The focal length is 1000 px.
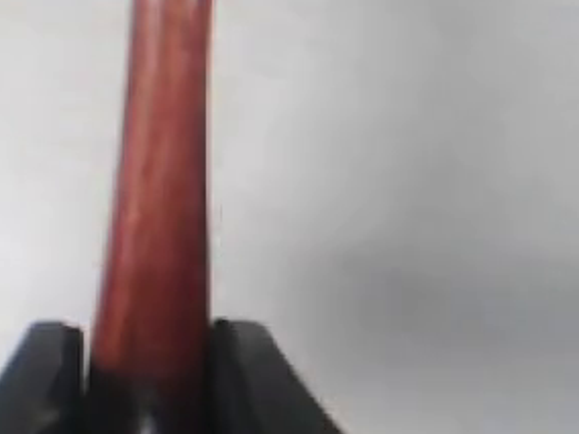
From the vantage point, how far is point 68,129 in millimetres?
152

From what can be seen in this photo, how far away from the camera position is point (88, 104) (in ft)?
0.491

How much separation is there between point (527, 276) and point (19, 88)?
0.315 ft

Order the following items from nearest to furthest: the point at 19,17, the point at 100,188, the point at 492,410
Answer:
1. the point at 19,17
2. the point at 100,188
3. the point at 492,410

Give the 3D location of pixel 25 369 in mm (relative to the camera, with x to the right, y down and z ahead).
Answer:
(-27, 15, 101)

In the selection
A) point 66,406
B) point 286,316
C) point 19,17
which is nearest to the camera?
point 66,406

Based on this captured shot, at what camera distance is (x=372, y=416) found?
0.203m

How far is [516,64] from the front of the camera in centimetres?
15.9

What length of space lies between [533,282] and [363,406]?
0.132 ft

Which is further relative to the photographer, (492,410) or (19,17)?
(492,410)

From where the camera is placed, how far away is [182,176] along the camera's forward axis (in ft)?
0.331

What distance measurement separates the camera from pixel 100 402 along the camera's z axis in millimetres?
106

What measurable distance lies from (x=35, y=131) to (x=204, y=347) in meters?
0.059

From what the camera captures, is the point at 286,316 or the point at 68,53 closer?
the point at 68,53

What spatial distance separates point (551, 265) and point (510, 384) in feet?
0.095

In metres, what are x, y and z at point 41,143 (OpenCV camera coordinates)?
(-0.038, -0.011, 0.153)

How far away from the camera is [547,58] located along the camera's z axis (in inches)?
6.27

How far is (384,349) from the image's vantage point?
0.631ft

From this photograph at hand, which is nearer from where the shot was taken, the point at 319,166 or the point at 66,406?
the point at 66,406

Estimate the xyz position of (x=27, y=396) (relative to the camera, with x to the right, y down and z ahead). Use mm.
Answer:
(-25, 17, 95)

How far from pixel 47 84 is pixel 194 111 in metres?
0.054

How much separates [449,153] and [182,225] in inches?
2.98

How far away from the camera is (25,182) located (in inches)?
6.15
